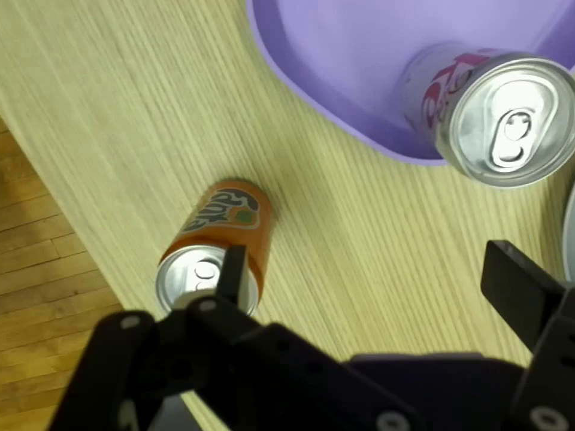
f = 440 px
Operator: Along the viewing direction, how far away is point <256, 316>?
[a] 11.6 cm
[b] 35.1 cm
[c] 20.1 cm
[d] 6.6 cm
Robot: b
Operator: distance from point <181, 134> to point <256, 316>?
[a] 31.6 cm
[b] 15.4 cm
Robot: b
Operator: How do point <181, 134> and point <91, 284> compare, which is closer to the camera?
[a] point <181, 134>
[b] point <91, 284>
Robot: a
Operator: Say the depth of point <536, 310>.
[a] 8.5 cm
[b] 13.0 cm
Robot: b
Operator: Camera-to-point <330, 95> range?
[a] 12.7 cm
[b] 18.4 cm
[c] 38.8 cm
[d] 26.7 cm
Robot: d
